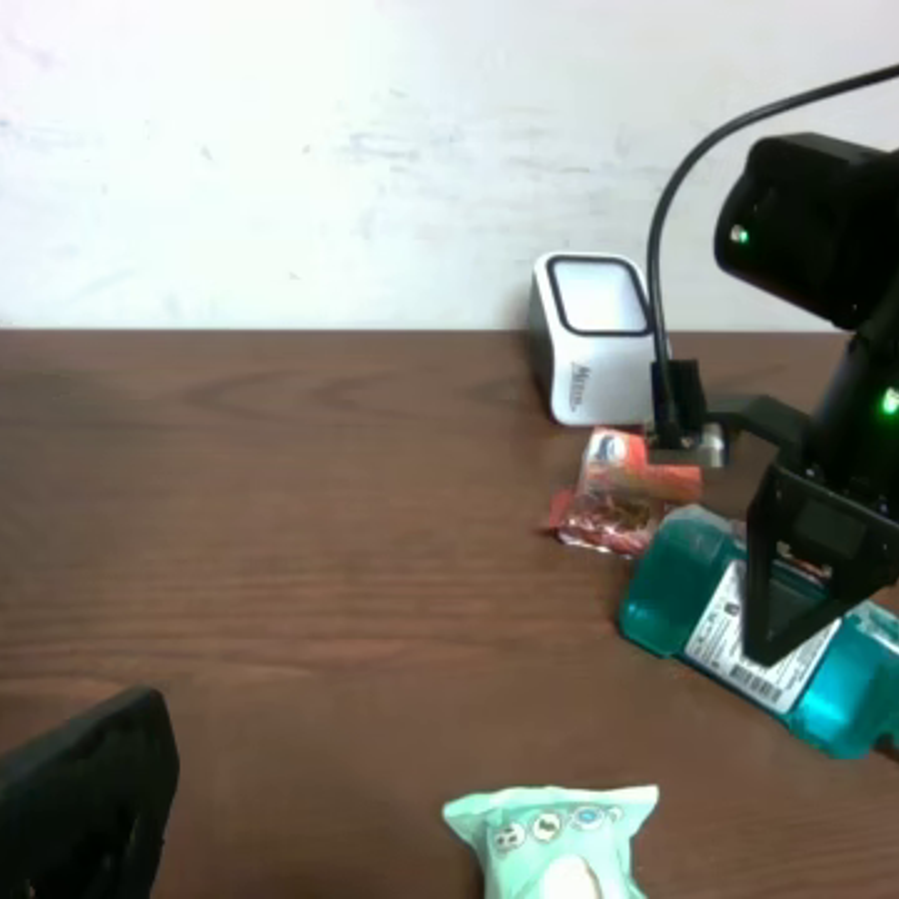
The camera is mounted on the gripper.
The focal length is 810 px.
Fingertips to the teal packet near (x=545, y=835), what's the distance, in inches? Something like 9.2 in.
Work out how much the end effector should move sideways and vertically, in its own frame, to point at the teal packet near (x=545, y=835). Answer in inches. Go 0.1 in to the left and 7.5 in down.
